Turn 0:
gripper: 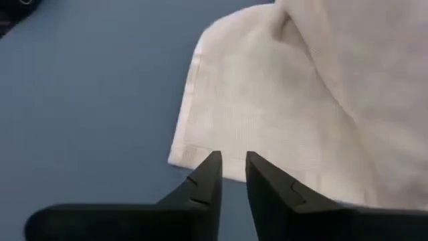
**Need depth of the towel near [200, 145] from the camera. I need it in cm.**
15.1 cm

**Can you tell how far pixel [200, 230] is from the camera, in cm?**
3.9 cm

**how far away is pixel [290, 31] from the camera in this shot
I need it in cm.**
19.7 cm

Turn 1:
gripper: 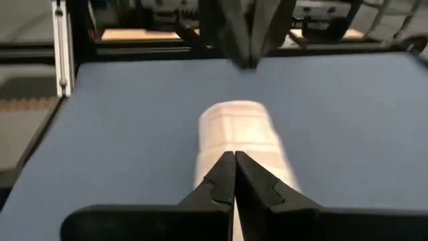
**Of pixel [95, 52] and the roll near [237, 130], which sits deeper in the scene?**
pixel [95, 52]

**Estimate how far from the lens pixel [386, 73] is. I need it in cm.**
43.8 cm

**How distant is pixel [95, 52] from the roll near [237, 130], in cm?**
33.7 cm

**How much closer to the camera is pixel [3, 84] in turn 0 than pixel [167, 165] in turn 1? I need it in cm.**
10.2 cm

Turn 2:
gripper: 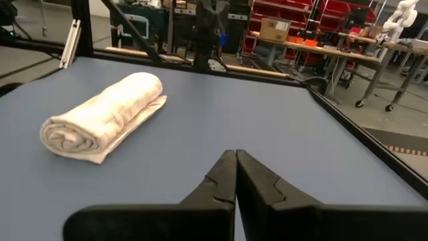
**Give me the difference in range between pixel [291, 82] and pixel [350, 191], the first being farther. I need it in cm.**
38.4 cm

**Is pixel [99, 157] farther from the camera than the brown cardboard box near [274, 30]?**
no

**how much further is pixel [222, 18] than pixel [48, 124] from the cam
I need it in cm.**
24.5 cm

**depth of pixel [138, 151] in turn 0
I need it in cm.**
14.2 cm

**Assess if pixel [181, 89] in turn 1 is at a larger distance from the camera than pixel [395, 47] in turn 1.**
no

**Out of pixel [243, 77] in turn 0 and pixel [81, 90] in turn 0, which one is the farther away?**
pixel [243, 77] in turn 0

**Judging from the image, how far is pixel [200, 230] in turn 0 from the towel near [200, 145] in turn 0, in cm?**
11.2 cm

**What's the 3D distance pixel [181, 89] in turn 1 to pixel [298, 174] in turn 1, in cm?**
21.6 cm

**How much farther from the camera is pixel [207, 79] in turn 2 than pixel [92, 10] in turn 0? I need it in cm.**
44.2 cm

